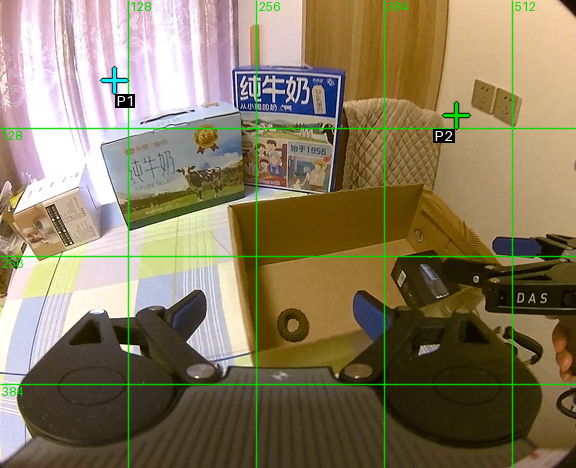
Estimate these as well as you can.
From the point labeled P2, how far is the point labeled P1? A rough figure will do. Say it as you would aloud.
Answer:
one hundred forty-six centimetres
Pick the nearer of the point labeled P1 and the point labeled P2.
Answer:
the point labeled P2
